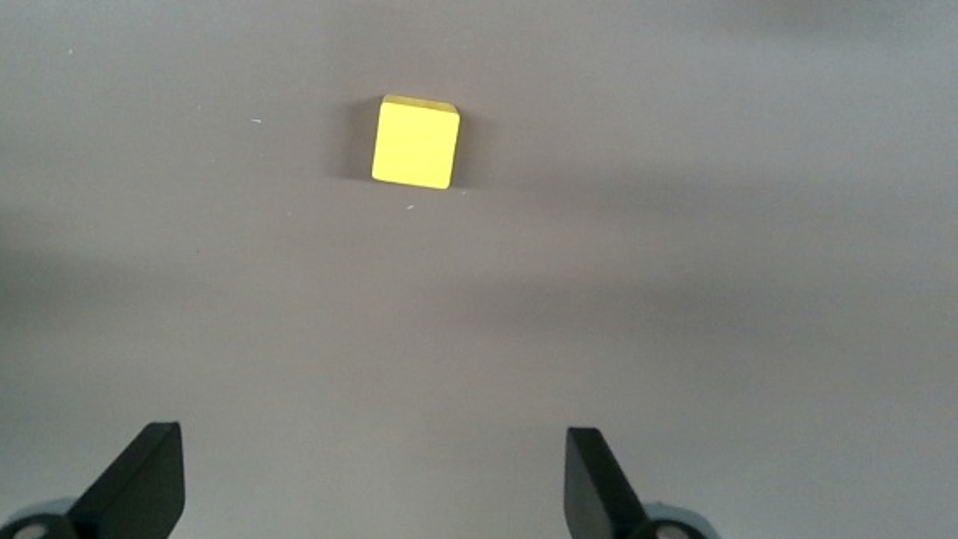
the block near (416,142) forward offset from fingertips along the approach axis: 25 centimetres
